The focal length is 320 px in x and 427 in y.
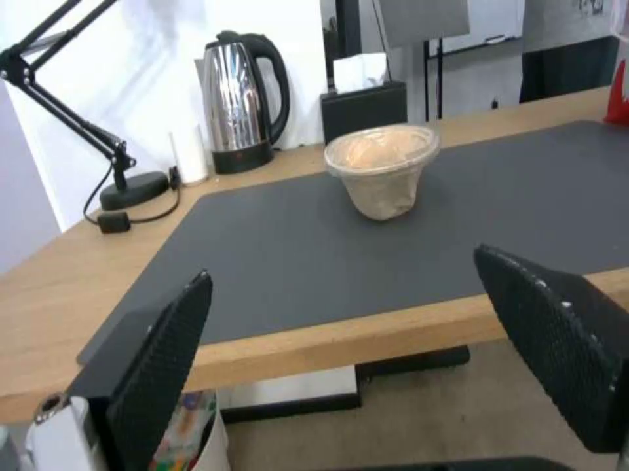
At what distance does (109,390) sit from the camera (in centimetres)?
6.6

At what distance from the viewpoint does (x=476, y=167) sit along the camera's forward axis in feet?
1.657

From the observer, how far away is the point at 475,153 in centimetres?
56.1

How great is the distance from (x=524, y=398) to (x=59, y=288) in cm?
131.1

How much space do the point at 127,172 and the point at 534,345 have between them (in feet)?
3.376

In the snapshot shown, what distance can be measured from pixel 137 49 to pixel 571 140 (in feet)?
3.178

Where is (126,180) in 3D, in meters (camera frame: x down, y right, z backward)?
(-0.102, -0.426, -0.717)

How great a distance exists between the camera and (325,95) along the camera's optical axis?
798 mm

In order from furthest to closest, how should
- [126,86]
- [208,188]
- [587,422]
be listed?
[126,86], [208,188], [587,422]

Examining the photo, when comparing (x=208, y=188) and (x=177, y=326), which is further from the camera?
(x=208, y=188)

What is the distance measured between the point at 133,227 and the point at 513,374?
1282 mm

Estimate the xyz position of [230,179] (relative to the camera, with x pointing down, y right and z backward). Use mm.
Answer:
(-102, -186, -713)

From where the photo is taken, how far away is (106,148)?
69.3 centimetres

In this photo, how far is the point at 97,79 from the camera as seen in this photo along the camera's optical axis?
2.766 feet

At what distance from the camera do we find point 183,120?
868mm

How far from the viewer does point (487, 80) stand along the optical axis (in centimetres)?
263.9

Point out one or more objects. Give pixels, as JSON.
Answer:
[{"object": "bowl", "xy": [383, 167]}]

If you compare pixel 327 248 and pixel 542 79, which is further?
pixel 542 79
